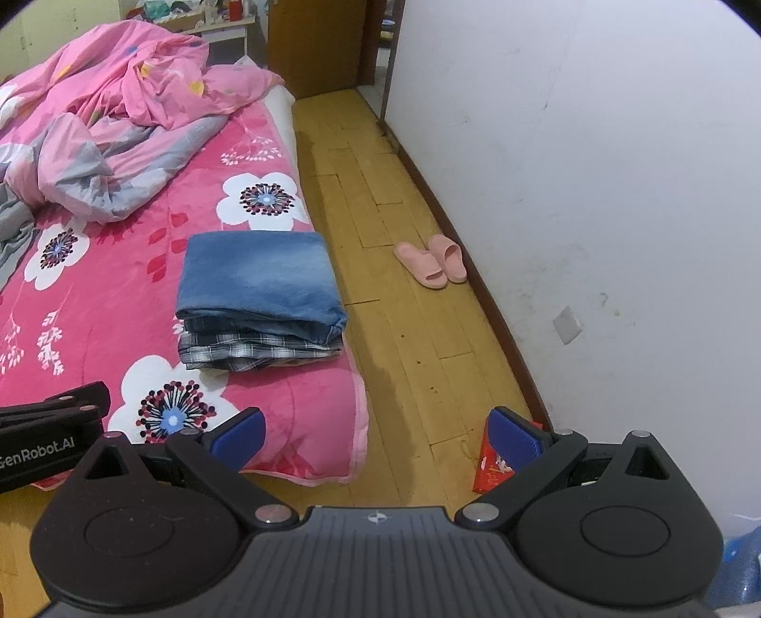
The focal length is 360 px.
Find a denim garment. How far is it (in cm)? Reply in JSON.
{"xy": [262, 282], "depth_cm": 50.2}
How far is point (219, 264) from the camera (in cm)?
50.4
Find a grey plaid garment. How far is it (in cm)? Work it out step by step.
Location: (226, 351)
Edges: (260, 332), (260, 368)
Size in pixels = 368 - 332 = 36 px
Actual size ≈ 5.1 cm
Depth = focal length · actual size / size in pixels = 360 · 5.1 / 36 = 51.0 cm
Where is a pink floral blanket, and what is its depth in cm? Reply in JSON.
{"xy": [88, 303], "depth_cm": 56.2}
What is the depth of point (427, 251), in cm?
141.3
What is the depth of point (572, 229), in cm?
81.4
